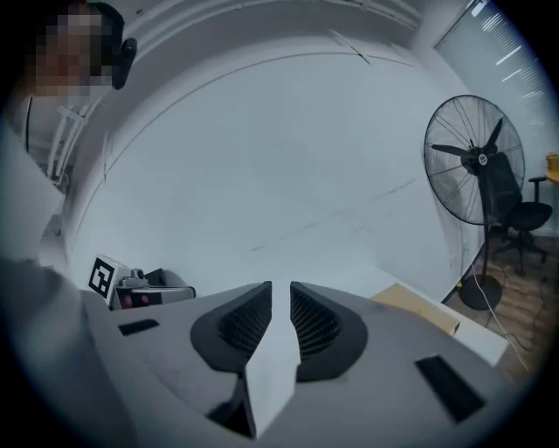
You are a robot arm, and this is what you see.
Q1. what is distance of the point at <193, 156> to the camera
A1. Approximately 590 millimetres.

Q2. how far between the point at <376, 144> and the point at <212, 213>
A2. I get 916 millimetres.

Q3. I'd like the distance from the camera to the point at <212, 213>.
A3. 591 millimetres.

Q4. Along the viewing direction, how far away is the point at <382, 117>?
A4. It's about 547 millimetres away.

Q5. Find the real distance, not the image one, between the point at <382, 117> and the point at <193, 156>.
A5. 1104 millimetres or so.

